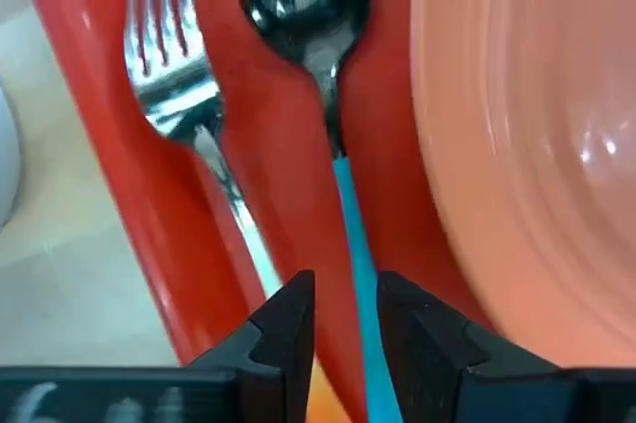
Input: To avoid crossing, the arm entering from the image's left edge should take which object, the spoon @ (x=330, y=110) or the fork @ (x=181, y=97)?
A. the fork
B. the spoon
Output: A.
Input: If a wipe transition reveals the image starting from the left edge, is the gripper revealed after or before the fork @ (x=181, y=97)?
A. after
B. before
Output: A.
